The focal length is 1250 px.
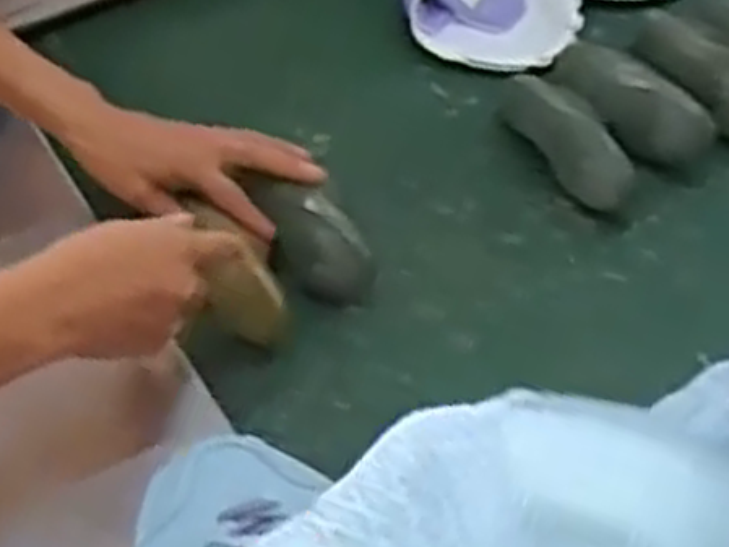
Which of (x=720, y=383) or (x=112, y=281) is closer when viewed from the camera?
(x=112, y=281)

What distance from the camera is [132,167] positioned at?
2.901 feet

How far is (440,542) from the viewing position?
342 mm

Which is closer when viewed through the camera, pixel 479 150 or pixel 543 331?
pixel 543 331

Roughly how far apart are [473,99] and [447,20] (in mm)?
92

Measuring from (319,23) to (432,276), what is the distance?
0.310 metres

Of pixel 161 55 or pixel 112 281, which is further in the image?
pixel 161 55

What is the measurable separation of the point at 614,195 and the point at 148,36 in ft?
1.512

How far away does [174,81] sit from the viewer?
1.098 metres

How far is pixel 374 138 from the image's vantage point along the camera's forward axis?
41.15 inches

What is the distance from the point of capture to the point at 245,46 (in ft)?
3.692

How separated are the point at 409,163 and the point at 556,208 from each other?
0.126m

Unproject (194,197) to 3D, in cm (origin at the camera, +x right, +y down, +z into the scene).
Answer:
(-12.7, -5.7, 92.2)

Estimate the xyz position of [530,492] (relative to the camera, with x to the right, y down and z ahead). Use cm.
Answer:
(4.5, 6.0, 34.9)

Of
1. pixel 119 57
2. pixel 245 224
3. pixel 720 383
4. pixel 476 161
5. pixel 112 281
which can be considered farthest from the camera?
pixel 119 57

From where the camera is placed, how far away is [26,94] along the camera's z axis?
896 mm

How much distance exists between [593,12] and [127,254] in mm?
579

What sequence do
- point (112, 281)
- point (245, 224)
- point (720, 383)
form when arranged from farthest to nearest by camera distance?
point (245, 224) → point (720, 383) → point (112, 281)

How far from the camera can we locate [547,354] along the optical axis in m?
0.908

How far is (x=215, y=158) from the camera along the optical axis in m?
0.886

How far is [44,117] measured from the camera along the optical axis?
90.3 centimetres

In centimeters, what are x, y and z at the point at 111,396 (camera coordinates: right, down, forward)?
(-17.5, 8.5, 85.2)

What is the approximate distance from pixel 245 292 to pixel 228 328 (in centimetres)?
4.1
